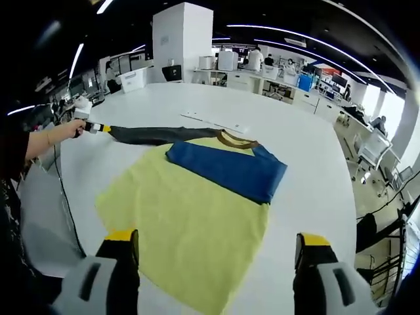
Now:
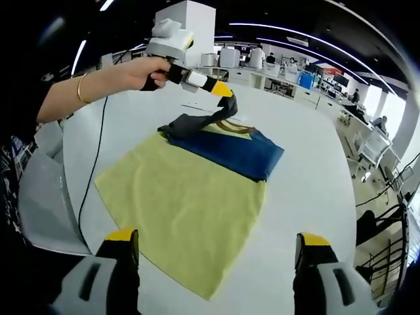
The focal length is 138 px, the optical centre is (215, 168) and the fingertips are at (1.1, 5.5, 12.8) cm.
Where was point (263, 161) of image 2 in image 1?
[266, 181]
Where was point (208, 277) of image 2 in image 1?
[215, 299]
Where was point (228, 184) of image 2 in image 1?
[230, 207]
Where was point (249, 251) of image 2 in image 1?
[253, 273]
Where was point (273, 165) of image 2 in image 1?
[277, 184]
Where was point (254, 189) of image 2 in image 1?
[257, 213]
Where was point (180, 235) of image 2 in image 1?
[184, 261]
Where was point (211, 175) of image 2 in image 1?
[213, 197]
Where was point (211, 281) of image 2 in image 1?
[218, 302]
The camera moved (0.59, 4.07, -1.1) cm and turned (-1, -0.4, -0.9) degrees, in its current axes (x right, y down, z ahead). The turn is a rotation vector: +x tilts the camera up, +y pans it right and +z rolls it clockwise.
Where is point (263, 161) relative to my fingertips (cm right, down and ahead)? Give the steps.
In image 1: (266, 181)
Lens distortion: too large to triangulate
Depth by eye ~ 30.8 cm
Right of the camera ~ 11.2 cm
Down from the camera ~ -1.5 cm
Offset = (right, down, depth) - fingertips = (11.2, -1.5, 30.8) - (1.1, 5.5, 12.8) = (10.1, -7.0, 18.0) cm
If I closed now, would that point be between the fingertips? no
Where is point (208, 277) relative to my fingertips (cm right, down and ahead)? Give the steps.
In image 1: (215, 299)
Lens distortion: too large to triangulate
Depth by eye ~ 15.1 cm
Right of the camera ~ -1.0 cm
Down from the camera ~ 15.6 cm
Offset = (right, down, depth) - fingertips = (-1.0, 15.6, 15.1) - (1.1, 5.5, 12.8) = (-2.1, 10.1, 2.3) cm
If I closed now, would that point be between the fingertips? no
